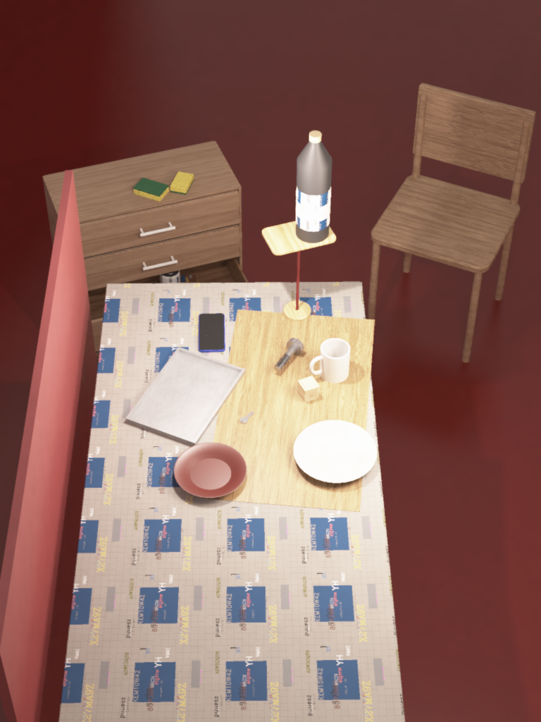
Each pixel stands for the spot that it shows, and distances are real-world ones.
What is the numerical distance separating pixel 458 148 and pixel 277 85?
1654 millimetres

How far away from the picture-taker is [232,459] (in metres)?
3.263

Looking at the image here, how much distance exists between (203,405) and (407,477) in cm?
127.9

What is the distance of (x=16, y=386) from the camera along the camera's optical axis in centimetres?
478.2

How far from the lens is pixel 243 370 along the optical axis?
137.07 inches

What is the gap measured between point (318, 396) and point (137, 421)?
0.473m

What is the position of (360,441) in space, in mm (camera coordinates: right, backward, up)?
(224, -3307, -202)

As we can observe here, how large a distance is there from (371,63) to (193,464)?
3.558 metres

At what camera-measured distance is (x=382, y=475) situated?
448.4cm

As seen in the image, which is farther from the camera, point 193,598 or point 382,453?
point 382,453

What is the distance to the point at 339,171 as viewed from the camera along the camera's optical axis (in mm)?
5710

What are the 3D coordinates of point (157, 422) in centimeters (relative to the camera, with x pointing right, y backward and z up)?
(-28.7, -336.1, -15.7)

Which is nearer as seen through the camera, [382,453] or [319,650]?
[319,650]

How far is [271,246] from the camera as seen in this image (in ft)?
11.278

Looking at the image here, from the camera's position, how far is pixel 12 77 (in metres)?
6.232

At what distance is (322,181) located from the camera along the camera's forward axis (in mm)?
3314

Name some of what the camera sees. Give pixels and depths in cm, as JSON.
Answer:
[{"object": "bolt", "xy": [292, 350], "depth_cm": 351.0}, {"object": "block", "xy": [308, 389], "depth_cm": 339.2}]

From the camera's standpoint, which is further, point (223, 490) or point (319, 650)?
point (223, 490)
